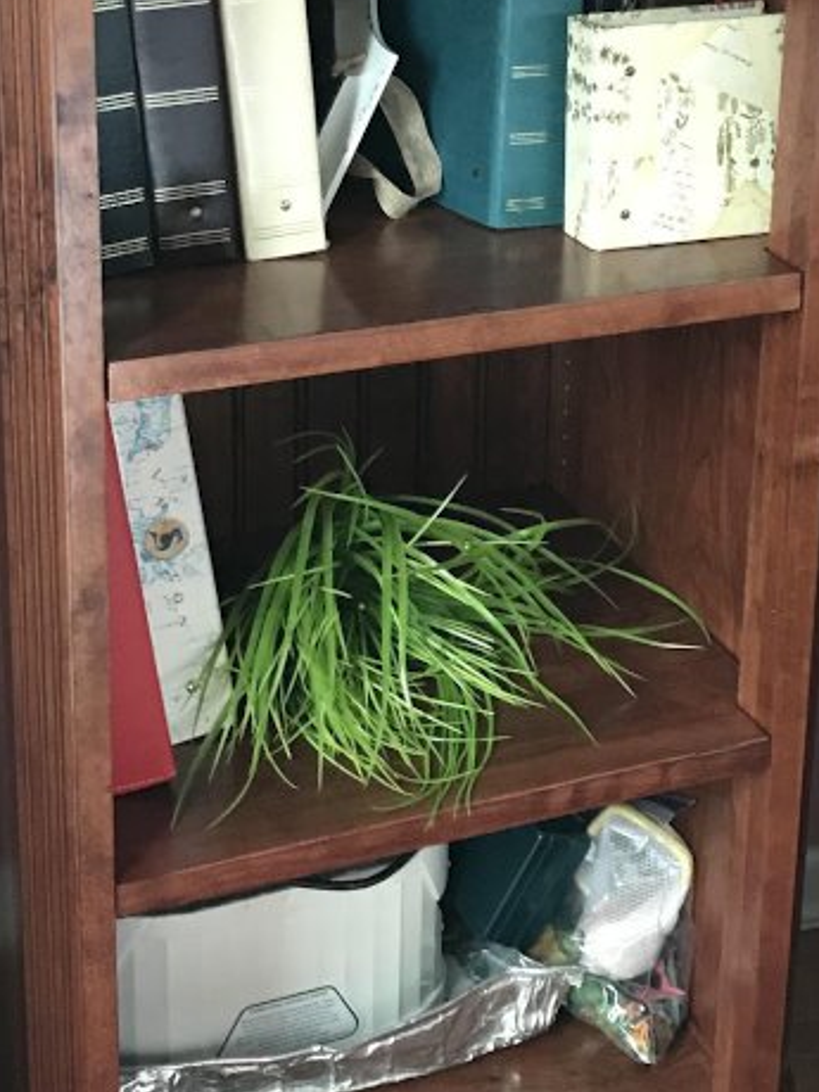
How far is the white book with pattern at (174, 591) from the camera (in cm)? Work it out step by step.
Opposite edges: (144, 397), (205, 738)
Actual size ≈ 22.7 cm
Apparent size = √((205 − 144)² + (738 − 397)²) = 346 px
Focal length ≈ 2330 px
Distance = focal length × actual size ÷ apparent size = 2330 × 22.7 ÷ 346 = 152.9 cm
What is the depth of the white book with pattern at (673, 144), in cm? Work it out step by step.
Opposite edges: (673, 9), (673, 247)
Actual size ≈ 15.2 cm
Apparent size = 247 − 9 = 238 px
Distance = focal length × actual size ÷ apparent size = 2330 × 15.2 ÷ 238 = 148.8 cm
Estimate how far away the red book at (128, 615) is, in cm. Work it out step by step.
Opposite edges: (109, 422), (119, 797)
Actual size ≈ 23.7 cm
Apparent size = √((119 − 109)² + (797 − 422)²) = 375 px
Distance = focal length × actual size ÷ apparent size = 2330 × 23.7 ÷ 375 = 147.3 cm
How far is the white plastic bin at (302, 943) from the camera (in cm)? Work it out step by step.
Opposite edges: (118, 1007), (444, 930)
Actual size ≈ 24.3 cm
Apparent size = √((444 − 118)² + (1007 − 930)²) = 335 px
Distance = focal length × actual size ÷ apparent size = 2330 × 24.3 ÷ 335 = 169.0 cm
